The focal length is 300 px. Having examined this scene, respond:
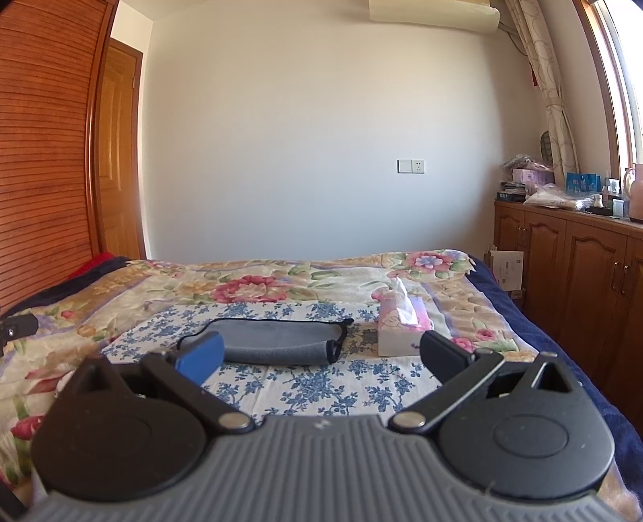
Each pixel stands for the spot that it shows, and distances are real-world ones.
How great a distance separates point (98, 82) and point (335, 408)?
1.440 metres

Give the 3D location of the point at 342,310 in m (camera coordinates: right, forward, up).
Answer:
(0.044, 0.697, -0.111)

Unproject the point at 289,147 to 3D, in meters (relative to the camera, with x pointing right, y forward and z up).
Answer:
(-0.210, 1.756, 0.724)

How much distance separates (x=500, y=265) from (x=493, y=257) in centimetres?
6.1

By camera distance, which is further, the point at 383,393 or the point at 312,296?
the point at 312,296

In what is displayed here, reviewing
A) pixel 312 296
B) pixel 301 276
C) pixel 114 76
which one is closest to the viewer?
pixel 312 296

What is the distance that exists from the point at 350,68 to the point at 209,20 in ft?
3.817

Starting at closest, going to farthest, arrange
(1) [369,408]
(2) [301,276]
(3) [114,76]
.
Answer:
1. (1) [369,408]
2. (2) [301,276]
3. (3) [114,76]

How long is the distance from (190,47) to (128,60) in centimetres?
49.7

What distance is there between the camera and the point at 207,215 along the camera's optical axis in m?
1.912

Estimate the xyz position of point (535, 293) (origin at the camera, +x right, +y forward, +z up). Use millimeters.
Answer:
(1093, 1244, -156)

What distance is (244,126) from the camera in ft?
5.711

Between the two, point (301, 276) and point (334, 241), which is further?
point (334, 241)

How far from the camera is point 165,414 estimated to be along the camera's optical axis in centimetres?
5.3

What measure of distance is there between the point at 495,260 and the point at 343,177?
104.3 cm

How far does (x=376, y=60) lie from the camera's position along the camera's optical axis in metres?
1.557

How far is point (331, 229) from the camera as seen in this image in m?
1.862

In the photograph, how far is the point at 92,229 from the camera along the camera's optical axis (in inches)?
37.13

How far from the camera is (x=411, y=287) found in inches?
34.07

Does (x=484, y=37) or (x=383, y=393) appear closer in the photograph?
(x=383, y=393)

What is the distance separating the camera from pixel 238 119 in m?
1.730

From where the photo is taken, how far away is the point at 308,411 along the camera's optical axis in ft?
1.181

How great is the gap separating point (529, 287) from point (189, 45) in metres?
2.745
